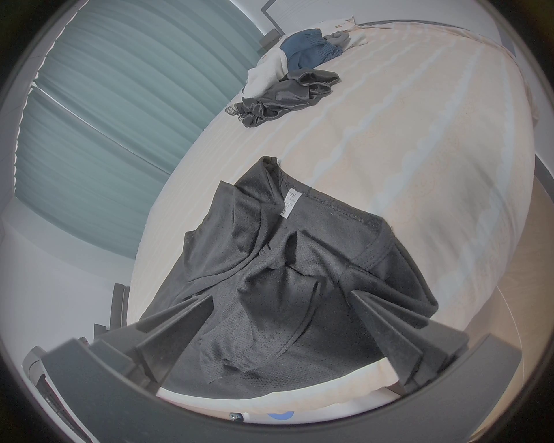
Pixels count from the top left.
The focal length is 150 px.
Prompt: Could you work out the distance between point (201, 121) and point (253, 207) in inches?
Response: 63.0in

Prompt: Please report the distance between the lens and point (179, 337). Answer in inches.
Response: 2.1in

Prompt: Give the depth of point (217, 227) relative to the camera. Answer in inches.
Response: 7.5in

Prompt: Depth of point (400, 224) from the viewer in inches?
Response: 3.4in

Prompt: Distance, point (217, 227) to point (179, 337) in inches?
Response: 5.9in

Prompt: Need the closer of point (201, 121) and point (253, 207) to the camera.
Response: point (253, 207)

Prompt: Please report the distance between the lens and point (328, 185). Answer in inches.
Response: 5.5in

